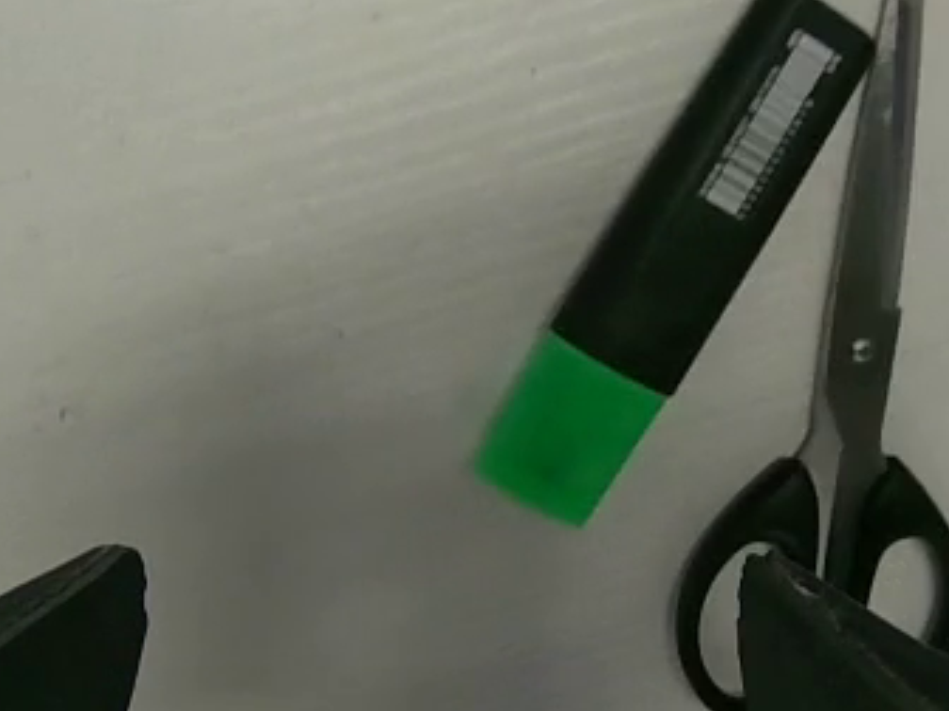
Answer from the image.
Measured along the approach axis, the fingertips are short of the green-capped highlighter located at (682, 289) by 6.8 centimetres.
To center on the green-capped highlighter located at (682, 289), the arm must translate right.
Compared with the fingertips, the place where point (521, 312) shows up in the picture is higher.
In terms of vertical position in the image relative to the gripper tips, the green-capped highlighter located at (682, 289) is further up.
